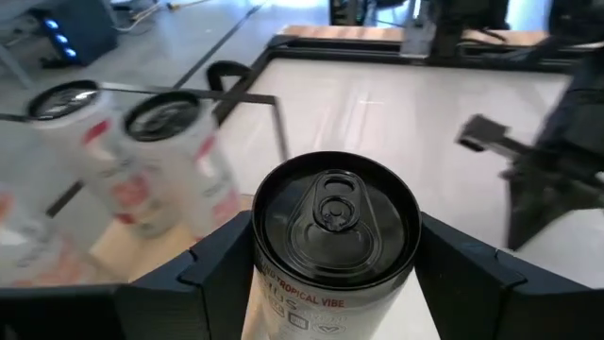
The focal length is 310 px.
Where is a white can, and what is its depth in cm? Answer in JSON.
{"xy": [171, 122], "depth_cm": 20.8}
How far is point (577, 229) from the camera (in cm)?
33.7
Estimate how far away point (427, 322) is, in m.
0.286
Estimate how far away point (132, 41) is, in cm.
317.7
